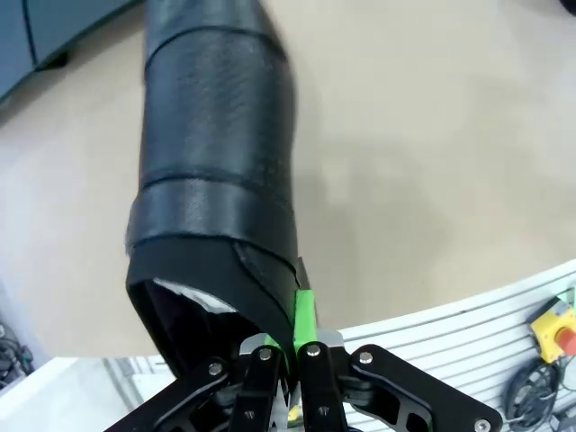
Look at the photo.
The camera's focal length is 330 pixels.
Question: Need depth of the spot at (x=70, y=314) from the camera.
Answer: Its depth is about 38 centimetres.

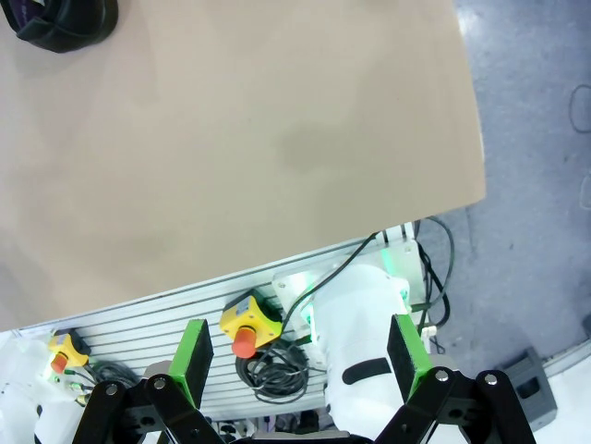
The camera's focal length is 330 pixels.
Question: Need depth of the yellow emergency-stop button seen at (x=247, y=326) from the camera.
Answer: Its depth is about 52 centimetres.

